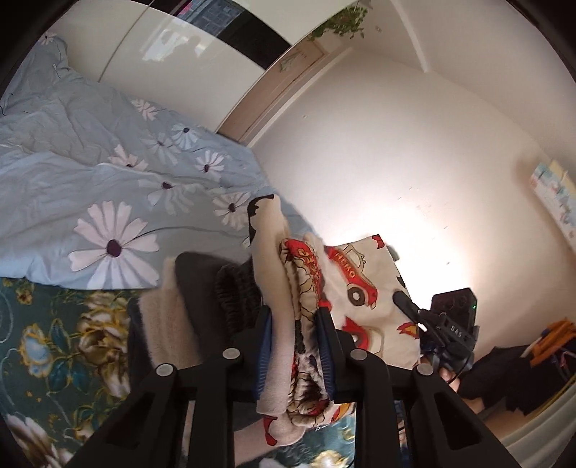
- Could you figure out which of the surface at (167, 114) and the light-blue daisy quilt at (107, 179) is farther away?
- the surface at (167, 114)
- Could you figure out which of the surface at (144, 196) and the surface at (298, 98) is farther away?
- the surface at (298, 98)
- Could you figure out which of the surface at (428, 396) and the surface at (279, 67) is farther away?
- the surface at (279, 67)
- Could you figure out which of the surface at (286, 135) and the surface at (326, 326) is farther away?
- the surface at (286, 135)
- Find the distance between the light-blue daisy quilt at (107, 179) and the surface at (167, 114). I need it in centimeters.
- about 66.1 cm
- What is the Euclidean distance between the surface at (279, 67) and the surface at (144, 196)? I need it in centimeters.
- about 290.5 cm
